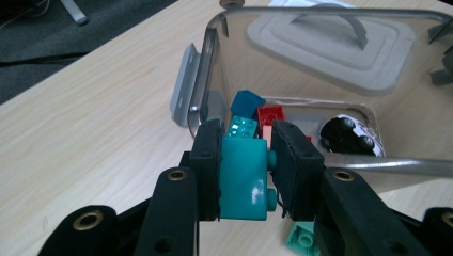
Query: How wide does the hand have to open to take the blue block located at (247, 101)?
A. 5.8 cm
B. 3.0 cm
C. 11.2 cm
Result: B.
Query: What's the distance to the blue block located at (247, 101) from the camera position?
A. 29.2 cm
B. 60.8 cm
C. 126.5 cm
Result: A.
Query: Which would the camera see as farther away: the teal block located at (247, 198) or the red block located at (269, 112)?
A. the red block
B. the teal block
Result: A.
